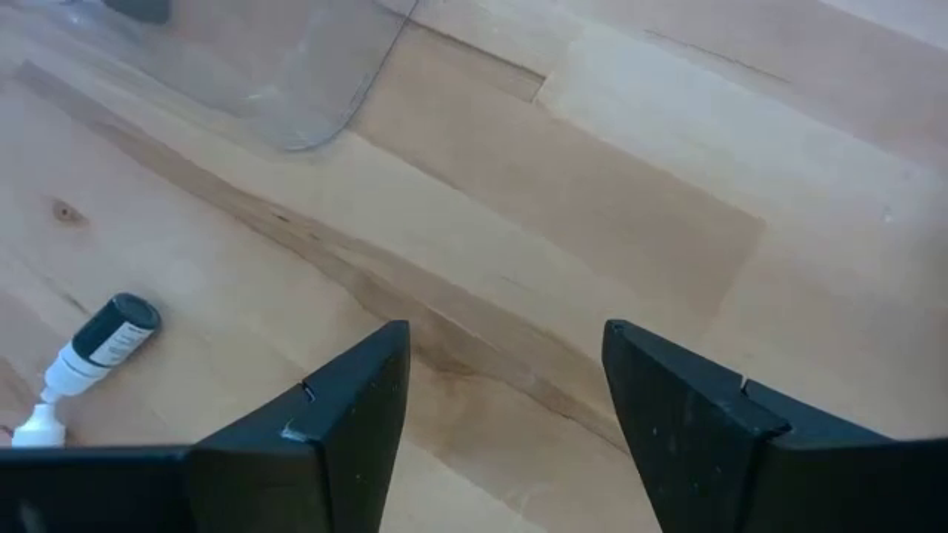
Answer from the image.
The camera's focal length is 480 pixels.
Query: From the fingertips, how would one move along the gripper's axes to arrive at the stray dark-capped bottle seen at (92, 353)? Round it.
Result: 15 centimetres left; 4 centimetres down; 6 centimetres forward.
